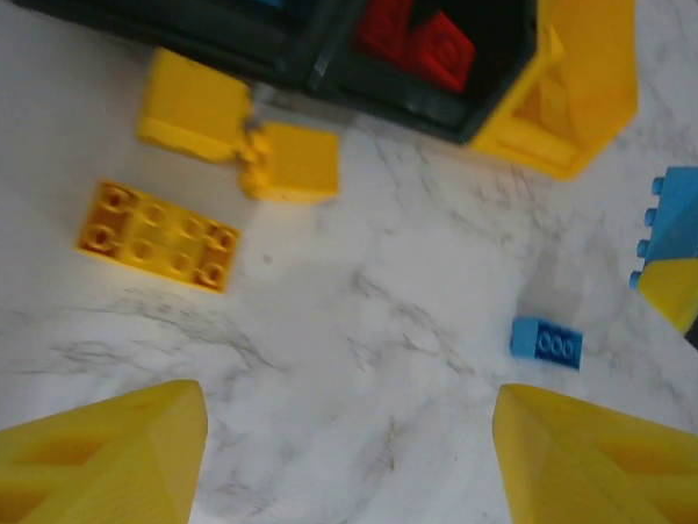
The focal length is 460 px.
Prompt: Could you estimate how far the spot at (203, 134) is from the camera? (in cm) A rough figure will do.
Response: 19

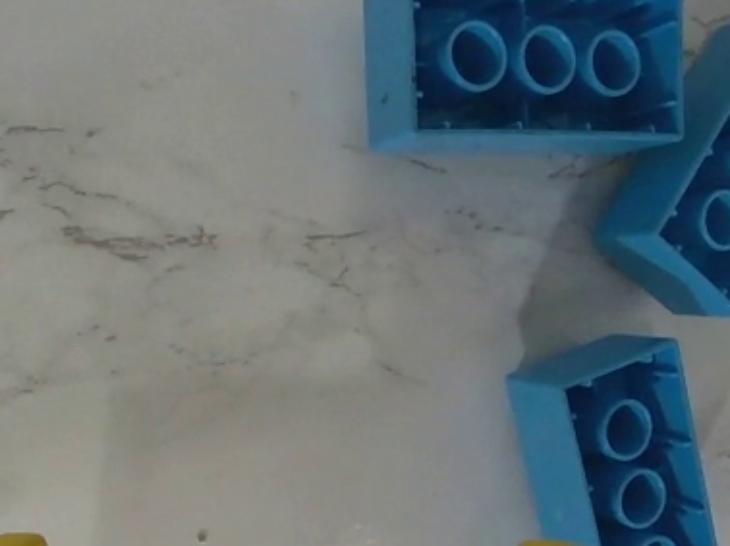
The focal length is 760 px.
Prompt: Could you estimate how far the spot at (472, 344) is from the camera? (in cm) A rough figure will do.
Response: 18

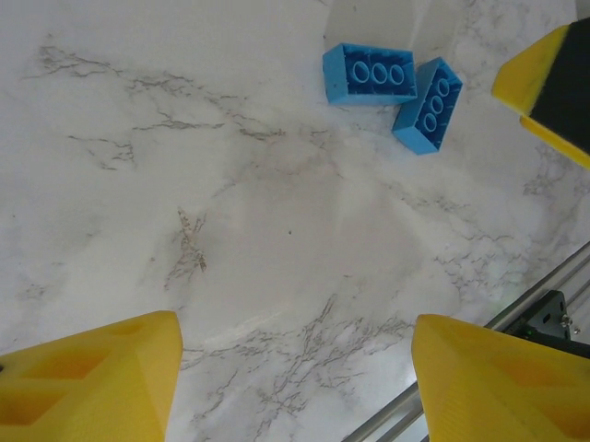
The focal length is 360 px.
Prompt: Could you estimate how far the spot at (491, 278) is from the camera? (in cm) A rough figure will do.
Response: 34

